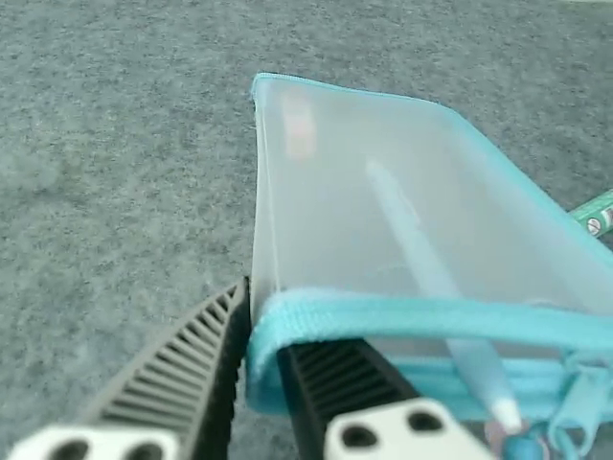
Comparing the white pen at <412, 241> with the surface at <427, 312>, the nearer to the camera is the surface at <427, 312>.
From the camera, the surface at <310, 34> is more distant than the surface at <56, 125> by 5.1 centimeters.
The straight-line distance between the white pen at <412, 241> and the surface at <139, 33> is 21.8 centimeters.
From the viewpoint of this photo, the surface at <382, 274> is 19.8 centimeters away.
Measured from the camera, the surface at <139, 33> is 27.9 centimeters away.
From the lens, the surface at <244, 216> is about 21.7 centimeters away.
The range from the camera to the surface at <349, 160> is 23.1 centimeters.
